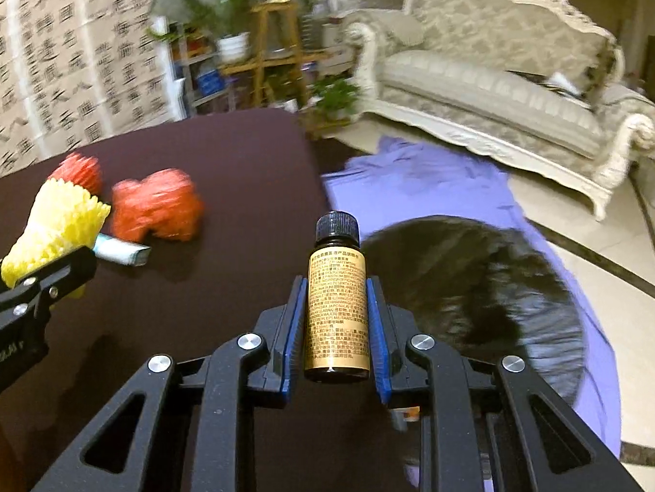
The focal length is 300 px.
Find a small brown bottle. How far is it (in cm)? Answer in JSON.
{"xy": [337, 311], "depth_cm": 9.9}
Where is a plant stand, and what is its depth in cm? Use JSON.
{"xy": [269, 55], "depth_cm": 125.7}
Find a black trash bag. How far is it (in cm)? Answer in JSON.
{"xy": [478, 297], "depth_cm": 33.5}
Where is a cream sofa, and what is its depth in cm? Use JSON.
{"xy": [507, 93], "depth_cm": 117.1}
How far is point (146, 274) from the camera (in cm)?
17.8
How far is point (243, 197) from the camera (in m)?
0.247
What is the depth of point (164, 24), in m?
0.889
